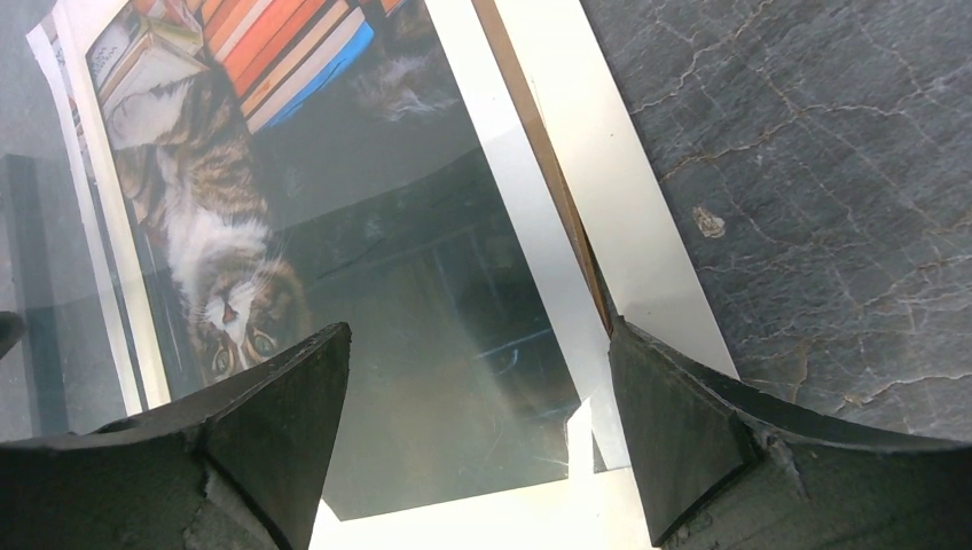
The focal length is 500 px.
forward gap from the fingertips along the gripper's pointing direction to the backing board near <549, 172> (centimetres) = 5
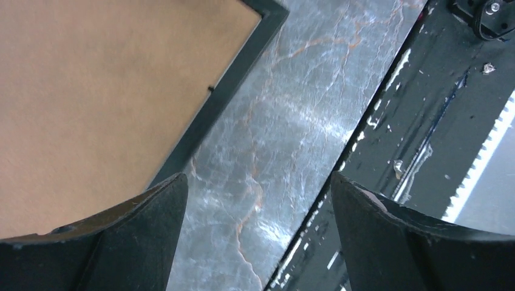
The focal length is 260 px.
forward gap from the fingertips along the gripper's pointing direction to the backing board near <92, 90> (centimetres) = 9
